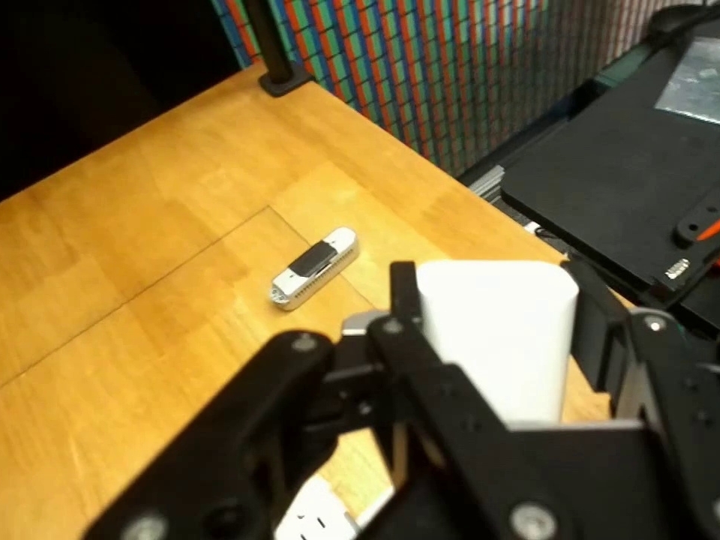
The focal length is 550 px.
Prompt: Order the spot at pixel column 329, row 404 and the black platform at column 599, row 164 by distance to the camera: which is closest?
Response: spot at pixel column 329, row 404

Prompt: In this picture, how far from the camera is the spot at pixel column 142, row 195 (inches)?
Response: 23.5

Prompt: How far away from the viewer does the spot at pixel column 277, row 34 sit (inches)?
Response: 24.6

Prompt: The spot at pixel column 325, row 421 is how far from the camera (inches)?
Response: 4.6

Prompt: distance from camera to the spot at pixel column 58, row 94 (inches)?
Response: 24.2

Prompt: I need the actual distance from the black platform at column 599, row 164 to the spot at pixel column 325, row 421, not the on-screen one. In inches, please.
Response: 17.8

